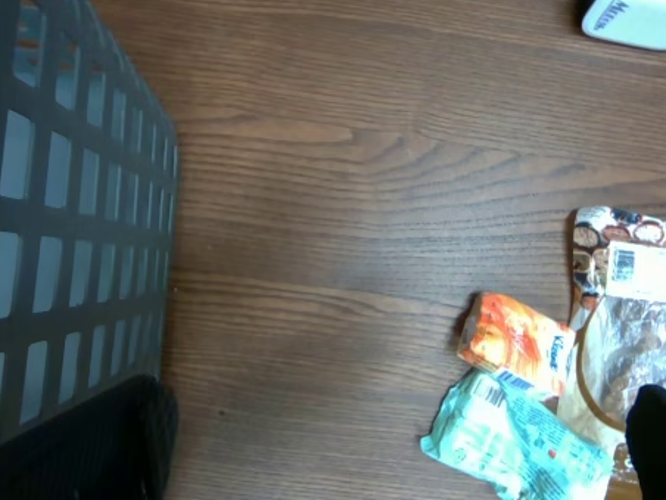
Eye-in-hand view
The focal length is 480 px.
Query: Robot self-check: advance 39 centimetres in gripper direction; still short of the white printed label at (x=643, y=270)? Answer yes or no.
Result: no
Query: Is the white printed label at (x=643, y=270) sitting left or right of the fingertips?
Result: From what I can see, right.
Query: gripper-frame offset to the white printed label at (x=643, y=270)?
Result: Shift 17.6 centimetres right, 10.1 centimetres down and 22.6 centimetres forward.
